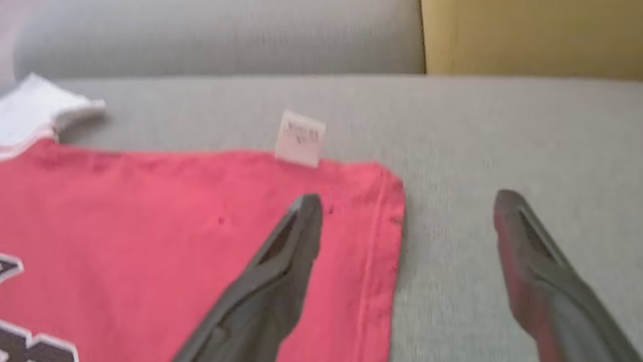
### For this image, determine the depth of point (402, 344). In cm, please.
That's 21 cm.

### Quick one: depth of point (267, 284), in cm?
Depth: 8 cm.

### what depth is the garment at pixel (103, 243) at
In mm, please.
Somewhere near 278 mm.

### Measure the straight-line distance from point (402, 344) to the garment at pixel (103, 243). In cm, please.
About 18 cm apart.

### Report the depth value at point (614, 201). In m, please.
About 0.25 m.

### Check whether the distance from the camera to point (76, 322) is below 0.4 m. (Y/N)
Y

